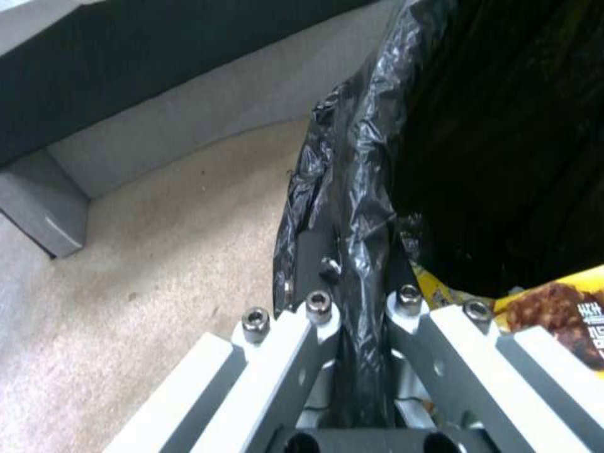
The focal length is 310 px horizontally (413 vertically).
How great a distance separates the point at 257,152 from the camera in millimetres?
625

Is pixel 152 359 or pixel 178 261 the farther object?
pixel 178 261

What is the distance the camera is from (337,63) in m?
0.60

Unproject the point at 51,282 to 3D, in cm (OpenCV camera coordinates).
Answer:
(-45.9, 7.3, 55.1)

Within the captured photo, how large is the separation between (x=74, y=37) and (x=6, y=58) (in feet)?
0.26

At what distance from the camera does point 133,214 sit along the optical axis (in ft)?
1.97

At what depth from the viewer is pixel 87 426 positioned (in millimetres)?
406

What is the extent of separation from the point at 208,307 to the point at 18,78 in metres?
0.34

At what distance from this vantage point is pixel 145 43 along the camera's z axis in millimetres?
424

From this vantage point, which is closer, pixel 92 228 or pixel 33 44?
pixel 33 44

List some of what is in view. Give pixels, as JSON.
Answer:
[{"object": "black liner", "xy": [362, 157]}]

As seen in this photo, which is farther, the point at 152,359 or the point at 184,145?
the point at 184,145

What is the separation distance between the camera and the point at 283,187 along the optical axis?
1.847 feet

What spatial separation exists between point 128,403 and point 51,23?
1.217 feet

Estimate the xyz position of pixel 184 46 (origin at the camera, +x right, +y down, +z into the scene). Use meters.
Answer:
(-0.173, -0.204, 0.447)

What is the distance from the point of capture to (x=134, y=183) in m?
0.65

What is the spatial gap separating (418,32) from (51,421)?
0.56 meters

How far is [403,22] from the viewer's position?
0.12 meters
